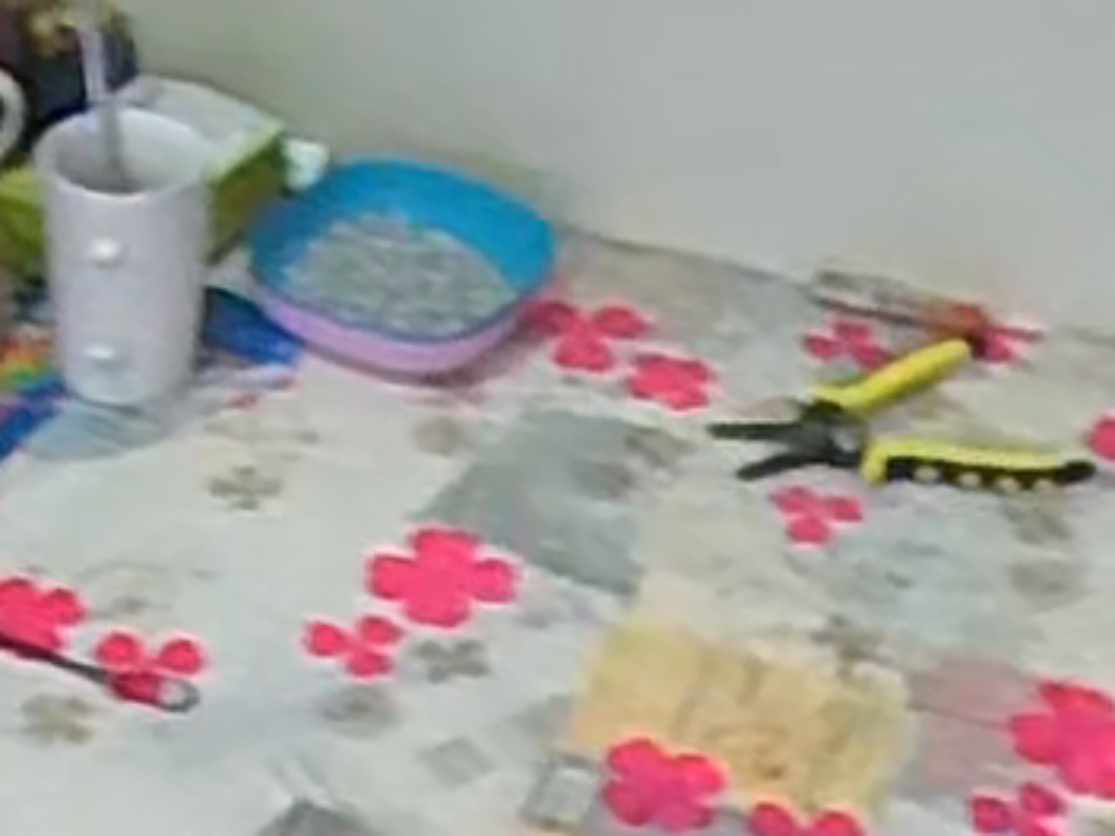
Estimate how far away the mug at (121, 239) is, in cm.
112.2
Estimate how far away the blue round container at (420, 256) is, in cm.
119.2
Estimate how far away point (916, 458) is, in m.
1.098
